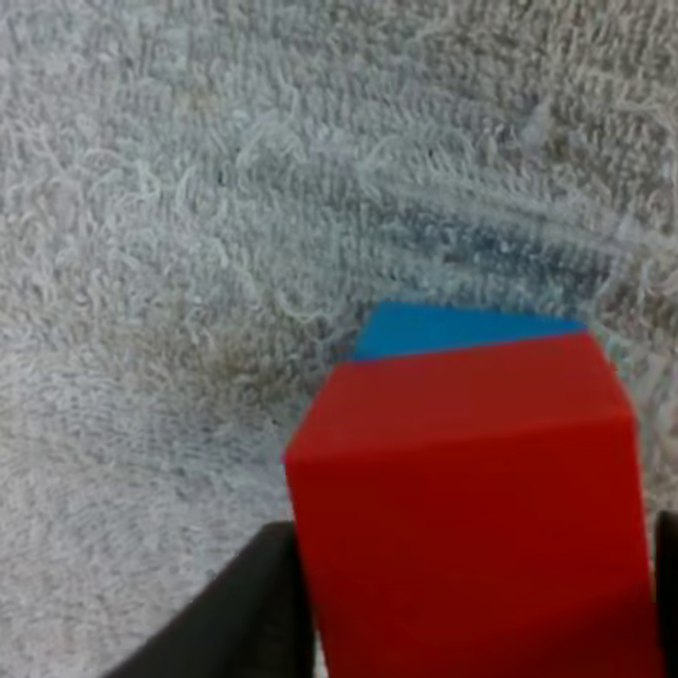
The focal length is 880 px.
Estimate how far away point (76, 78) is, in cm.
16.1
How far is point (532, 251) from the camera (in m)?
0.166
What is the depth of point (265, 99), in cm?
16.1
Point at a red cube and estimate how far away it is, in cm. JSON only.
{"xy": [464, 481], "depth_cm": 10.8}
